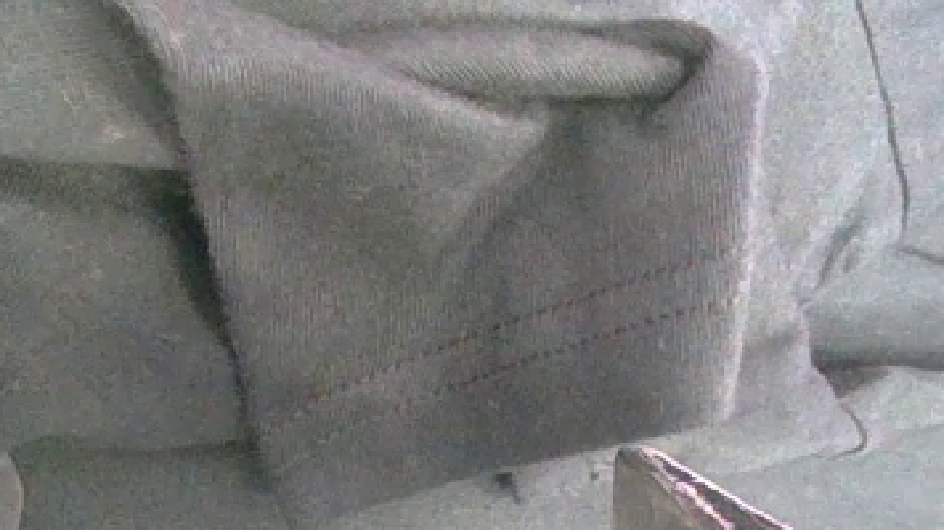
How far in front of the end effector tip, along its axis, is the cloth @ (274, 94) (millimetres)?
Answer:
19
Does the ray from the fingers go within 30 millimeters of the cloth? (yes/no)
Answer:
no
